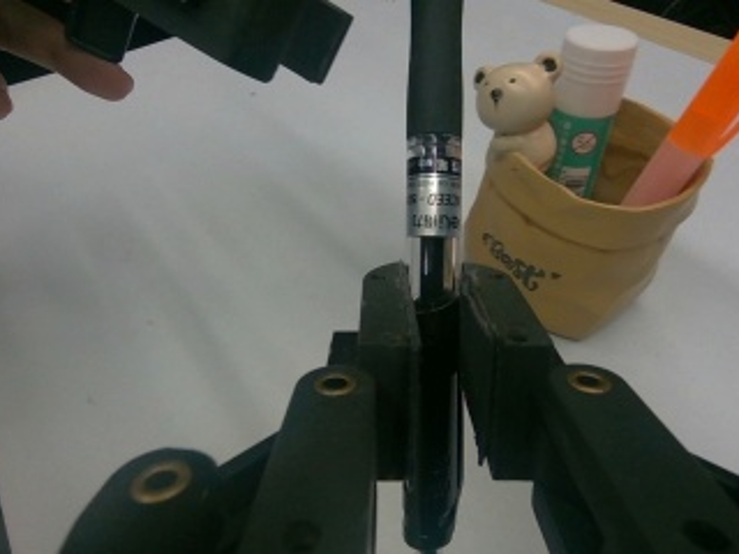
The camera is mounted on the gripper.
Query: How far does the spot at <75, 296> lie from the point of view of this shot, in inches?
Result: 9.8 in
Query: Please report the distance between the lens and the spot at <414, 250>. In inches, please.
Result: 3.4 in
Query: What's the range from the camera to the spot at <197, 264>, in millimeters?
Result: 259 mm
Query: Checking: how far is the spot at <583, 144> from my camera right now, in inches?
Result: 7.4 in
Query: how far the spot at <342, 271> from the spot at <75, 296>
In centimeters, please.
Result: 13.1 cm
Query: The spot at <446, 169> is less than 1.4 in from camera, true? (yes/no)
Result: no
